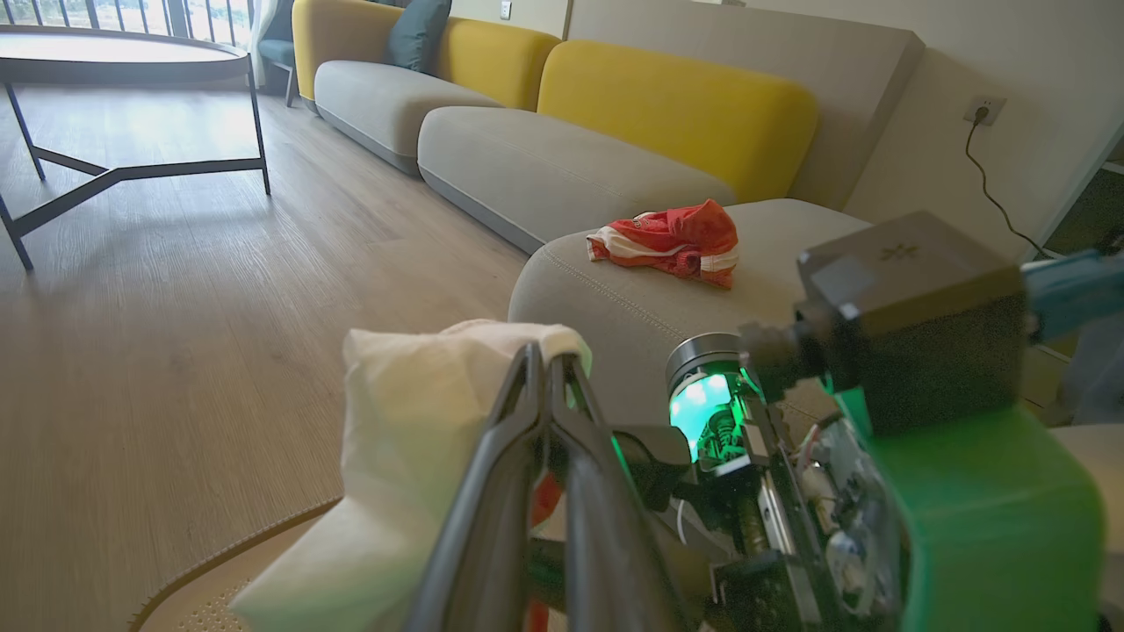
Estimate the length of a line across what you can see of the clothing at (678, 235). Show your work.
Actual size ≈ 18.2 cm
Opposite edges: (614, 222), (736, 247)
Apparent size = sqrt((736 - 614)^2 + (247 - 222)^2) = 125 px
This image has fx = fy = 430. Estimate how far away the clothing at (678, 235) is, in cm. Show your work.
Depth = focal length * actual size / apparent size = 430 * 18.2 / 125 = 62.6 cm
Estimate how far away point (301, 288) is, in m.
1.07
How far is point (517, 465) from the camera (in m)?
0.07
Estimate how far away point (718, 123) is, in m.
1.44
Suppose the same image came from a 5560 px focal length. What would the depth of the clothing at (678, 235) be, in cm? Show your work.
Depth = focal length * actual size / apparent size = 5560 * 18.2 / 125 = 809.5 cm
